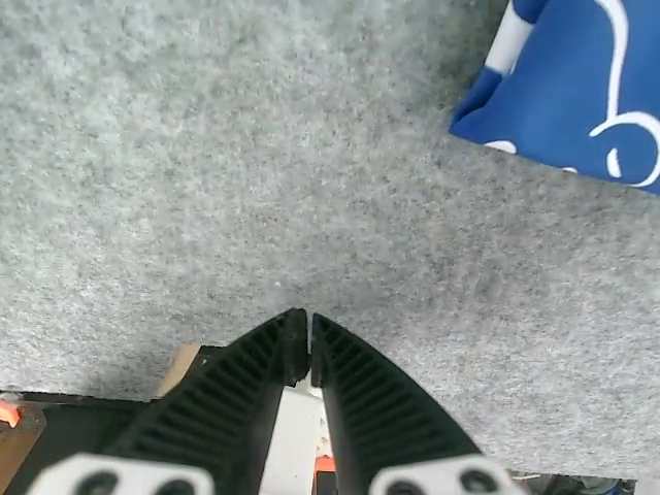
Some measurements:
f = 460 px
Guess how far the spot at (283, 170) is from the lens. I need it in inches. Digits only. 6.8
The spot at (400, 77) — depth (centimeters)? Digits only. 14.9
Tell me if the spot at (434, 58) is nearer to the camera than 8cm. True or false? false
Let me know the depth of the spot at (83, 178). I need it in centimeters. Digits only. 18.2
